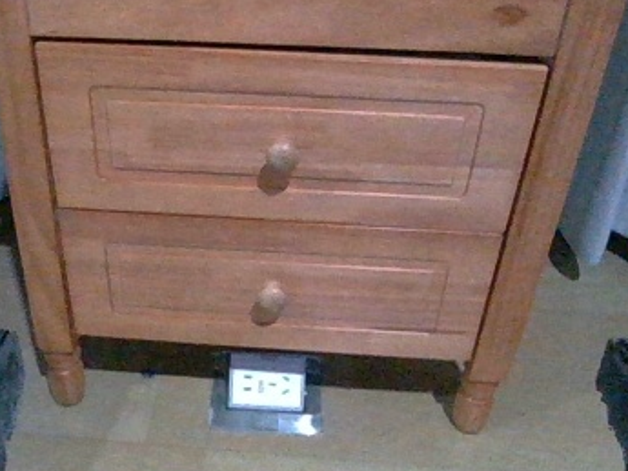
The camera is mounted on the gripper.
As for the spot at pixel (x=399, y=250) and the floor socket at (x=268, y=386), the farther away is the floor socket at (x=268, y=386).
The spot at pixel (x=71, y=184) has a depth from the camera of 56.8 cm.
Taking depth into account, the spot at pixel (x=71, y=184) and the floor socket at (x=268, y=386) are 31.6 cm apart.
